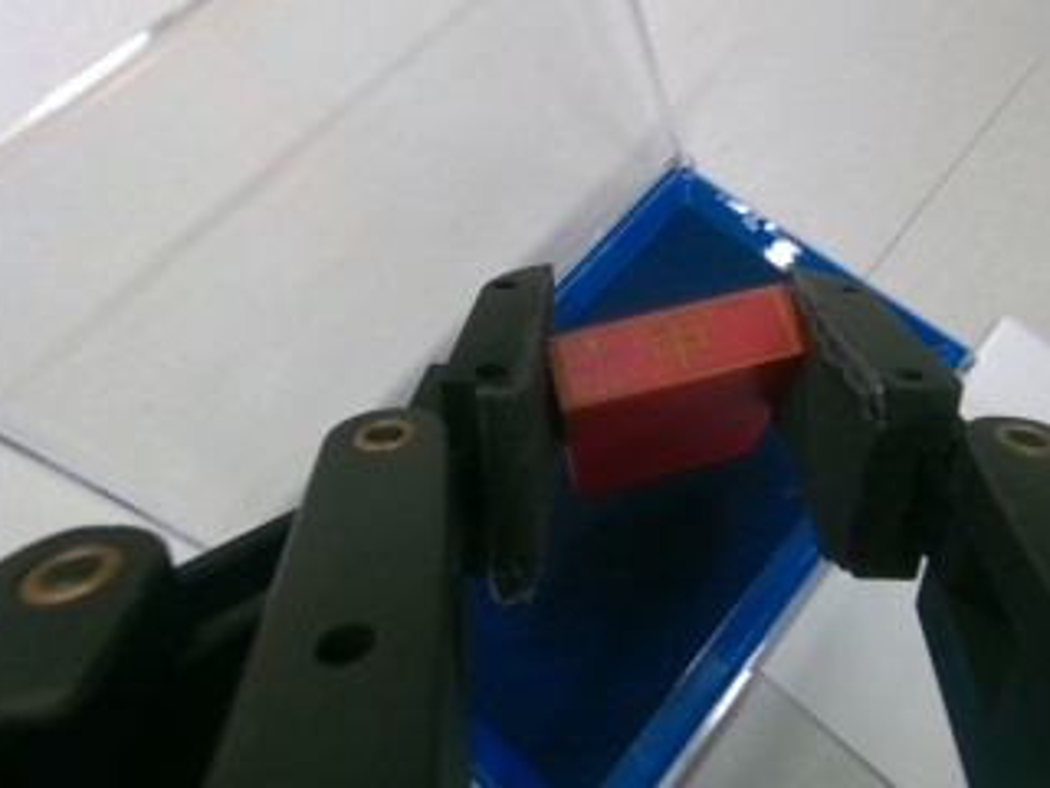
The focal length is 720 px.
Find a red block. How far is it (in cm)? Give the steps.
Pixel: (677, 385)
Edge pixels: (563, 416), (799, 360)
Apparent size = √((799 − 563)² + (416 − 360)²) = 243 px
Real size ≈ 2.9 cm
Distance from the camera = focal length × real size ÷ apparent size = 720 × 2.9 ÷ 243 = 8.6 cm
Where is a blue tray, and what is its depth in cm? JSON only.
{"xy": [648, 605], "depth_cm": 14.0}
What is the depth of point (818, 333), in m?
0.084
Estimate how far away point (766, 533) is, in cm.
14.4
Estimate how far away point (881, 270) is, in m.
0.184
